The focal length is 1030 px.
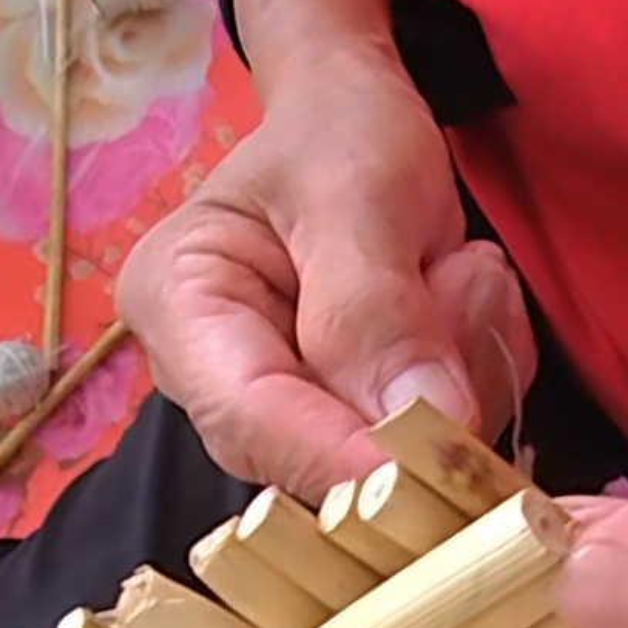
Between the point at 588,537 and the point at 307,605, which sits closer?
the point at 588,537

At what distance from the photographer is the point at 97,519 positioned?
0.881ft

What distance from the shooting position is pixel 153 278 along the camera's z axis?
20.1cm

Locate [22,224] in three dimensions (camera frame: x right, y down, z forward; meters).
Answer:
(-0.224, -0.069, 0.780)

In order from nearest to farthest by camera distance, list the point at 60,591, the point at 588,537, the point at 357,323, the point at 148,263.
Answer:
the point at 588,537
the point at 357,323
the point at 148,263
the point at 60,591

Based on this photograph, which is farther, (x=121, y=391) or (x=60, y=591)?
(x=121, y=391)

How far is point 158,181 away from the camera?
787 mm

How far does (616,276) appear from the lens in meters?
0.332

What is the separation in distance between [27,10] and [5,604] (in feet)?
2.448

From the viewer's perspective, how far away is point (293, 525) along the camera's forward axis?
5.89 inches

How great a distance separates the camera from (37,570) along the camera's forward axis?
25.9cm

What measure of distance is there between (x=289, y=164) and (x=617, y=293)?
6.37 inches

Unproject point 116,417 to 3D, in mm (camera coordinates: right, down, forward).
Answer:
(-133, 69, 691)

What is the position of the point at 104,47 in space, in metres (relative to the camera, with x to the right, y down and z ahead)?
(-0.179, -0.227, 0.863)

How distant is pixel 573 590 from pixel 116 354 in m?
0.604

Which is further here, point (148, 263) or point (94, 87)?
point (94, 87)

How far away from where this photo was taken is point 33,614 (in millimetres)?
245

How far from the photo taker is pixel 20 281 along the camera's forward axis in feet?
2.441

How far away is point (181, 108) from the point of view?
0.832m

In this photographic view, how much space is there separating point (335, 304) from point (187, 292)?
0.030 m

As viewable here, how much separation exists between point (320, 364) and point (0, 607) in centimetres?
12.1

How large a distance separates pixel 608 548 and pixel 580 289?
0.727 feet

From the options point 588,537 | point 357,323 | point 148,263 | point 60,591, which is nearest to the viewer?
point 588,537
